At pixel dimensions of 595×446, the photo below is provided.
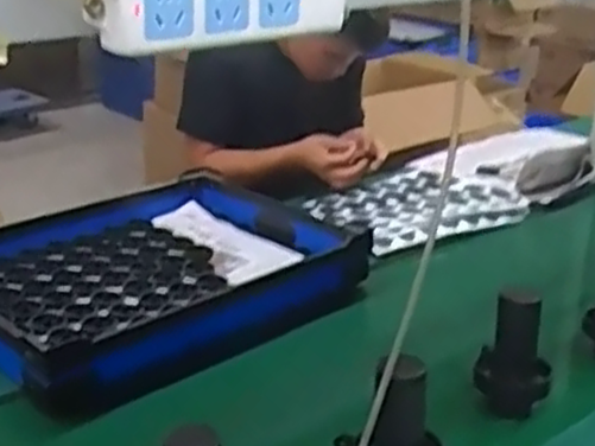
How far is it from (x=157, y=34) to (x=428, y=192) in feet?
4.815

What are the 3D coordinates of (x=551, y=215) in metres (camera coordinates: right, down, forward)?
(0.567, -0.017, 1.976)

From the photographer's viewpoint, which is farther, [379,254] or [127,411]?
[379,254]

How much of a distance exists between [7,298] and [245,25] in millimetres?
926

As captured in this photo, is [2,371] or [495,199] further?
[495,199]

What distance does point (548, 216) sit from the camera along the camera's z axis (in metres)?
1.968

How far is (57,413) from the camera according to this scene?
3.637 feet

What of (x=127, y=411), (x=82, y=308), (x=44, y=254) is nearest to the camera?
(x=127, y=411)

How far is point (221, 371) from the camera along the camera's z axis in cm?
123.4

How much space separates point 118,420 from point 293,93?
3.427ft

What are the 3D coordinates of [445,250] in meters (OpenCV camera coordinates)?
(0.292, 0.055, 1.738)

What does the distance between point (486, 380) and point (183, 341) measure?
0.414 metres

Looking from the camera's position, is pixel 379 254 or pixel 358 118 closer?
pixel 379 254

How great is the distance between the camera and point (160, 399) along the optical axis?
3.801ft

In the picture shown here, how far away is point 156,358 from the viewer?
1.182m

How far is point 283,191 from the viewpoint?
6.424ft

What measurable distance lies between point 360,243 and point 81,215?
0.539 m

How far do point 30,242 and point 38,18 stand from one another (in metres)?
1.073

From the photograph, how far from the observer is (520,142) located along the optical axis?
234.6 centimetres

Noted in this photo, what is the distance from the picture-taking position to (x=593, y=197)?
210.8 centimetres

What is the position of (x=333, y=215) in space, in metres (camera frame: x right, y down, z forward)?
(0.071, -0.015, 1.764)

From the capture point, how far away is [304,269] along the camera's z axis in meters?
1.391

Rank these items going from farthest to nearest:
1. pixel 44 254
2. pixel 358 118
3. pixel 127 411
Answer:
pixel 358 118
pixel 44 254
pixel 127 411
